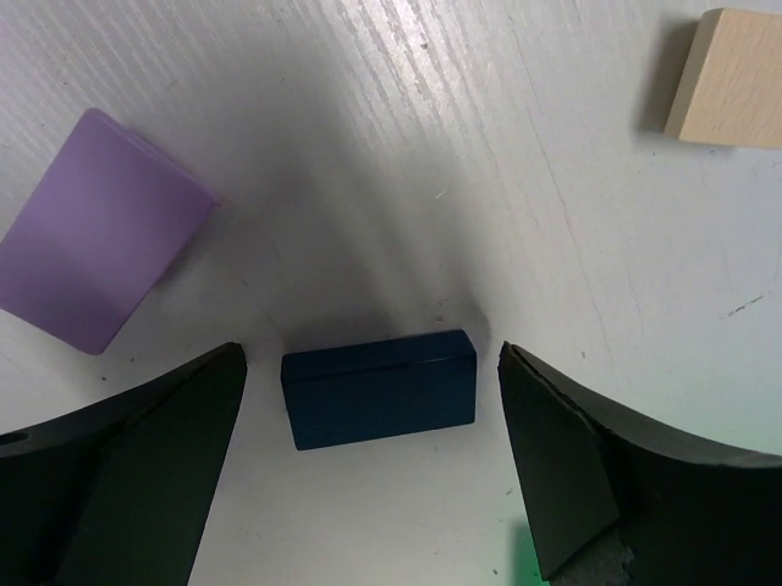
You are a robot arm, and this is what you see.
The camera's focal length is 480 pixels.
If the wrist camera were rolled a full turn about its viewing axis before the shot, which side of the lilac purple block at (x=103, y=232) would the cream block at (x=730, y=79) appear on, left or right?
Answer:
Right.
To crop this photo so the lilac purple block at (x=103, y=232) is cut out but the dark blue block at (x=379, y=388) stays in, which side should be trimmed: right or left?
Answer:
Left.
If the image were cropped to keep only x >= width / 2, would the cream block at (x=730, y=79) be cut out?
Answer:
No.
